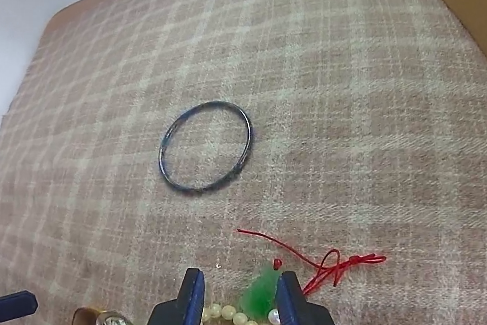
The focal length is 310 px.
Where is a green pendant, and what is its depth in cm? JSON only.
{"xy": [259, 291], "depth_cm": 15.4}
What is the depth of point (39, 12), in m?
0.475
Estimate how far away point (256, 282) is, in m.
0.156
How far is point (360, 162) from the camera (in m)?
0.155
